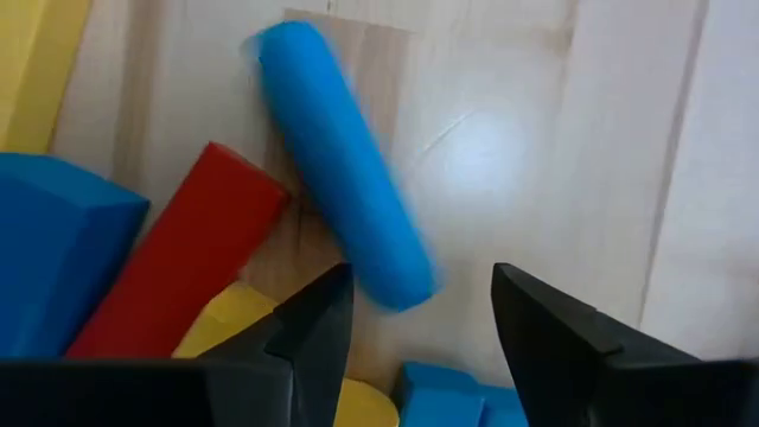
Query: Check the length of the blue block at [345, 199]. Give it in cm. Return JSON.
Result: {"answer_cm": 8.6}
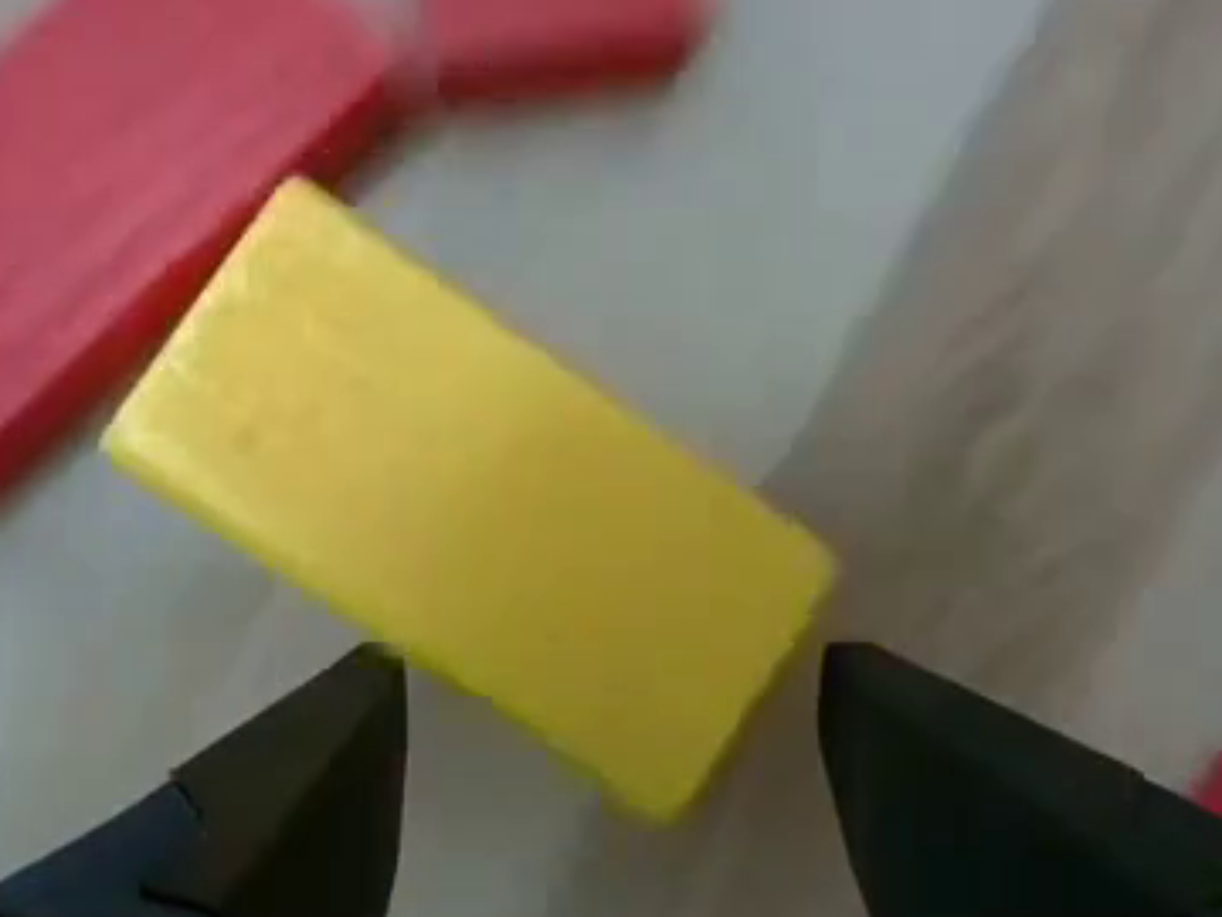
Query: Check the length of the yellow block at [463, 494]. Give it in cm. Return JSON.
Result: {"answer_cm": 5.9}
